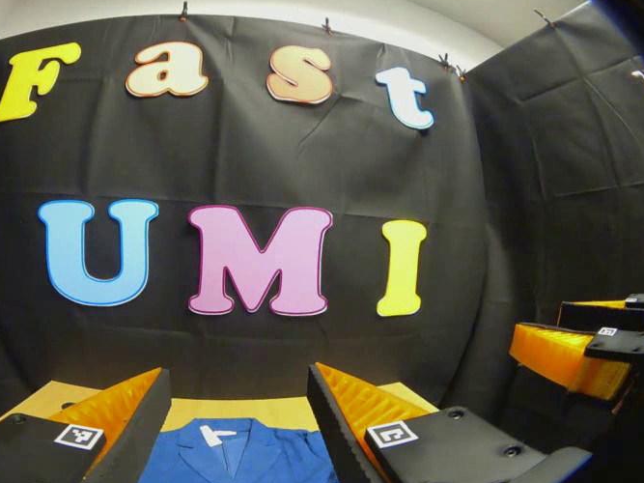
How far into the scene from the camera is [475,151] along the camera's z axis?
993mm

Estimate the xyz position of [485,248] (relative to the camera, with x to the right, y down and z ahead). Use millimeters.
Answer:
(592, 29, 997)

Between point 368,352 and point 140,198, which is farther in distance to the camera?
point 368,352

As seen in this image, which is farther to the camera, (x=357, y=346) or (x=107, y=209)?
(x=357, y=346)

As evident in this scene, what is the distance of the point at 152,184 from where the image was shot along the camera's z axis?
678 millimetres

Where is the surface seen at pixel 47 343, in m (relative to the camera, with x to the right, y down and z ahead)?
(-0.757, 0.352, 0.578)

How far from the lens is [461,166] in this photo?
0.969 metres

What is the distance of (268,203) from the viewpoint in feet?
2.525

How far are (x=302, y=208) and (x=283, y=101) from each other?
0.350m

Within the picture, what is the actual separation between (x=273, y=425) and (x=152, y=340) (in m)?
0.410

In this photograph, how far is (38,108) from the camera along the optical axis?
21.48 inches

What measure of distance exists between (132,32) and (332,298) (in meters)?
1.134

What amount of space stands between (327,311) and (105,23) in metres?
1.293

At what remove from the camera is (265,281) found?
0.766 meters

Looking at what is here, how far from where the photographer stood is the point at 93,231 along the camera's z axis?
62.8cm

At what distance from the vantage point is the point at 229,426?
584mm

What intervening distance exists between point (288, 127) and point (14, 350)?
3.772 ft

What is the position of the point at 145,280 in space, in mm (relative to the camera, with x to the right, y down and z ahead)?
(-437, 115, 675)

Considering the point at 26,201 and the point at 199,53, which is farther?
the point at 199,53

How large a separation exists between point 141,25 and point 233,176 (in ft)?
2.317

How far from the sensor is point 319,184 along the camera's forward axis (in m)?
0.814
